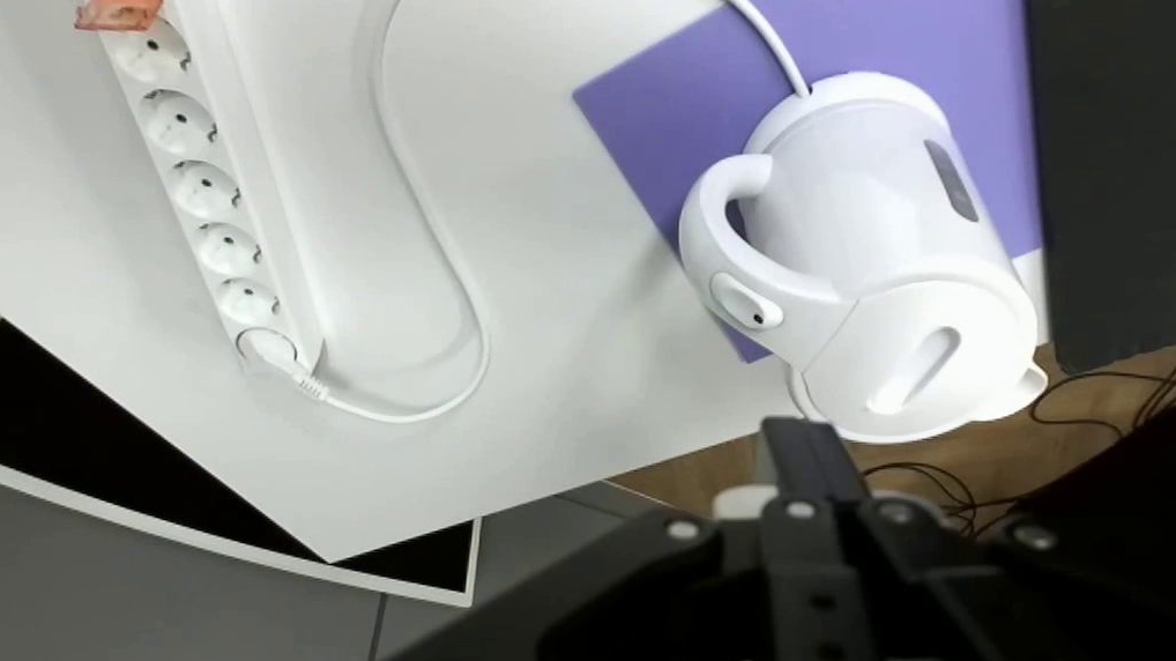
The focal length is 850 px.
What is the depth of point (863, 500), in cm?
13.3
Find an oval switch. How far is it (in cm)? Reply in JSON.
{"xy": [746, 301], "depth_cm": 40.0}
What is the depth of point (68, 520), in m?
1.13
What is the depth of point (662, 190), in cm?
54.5
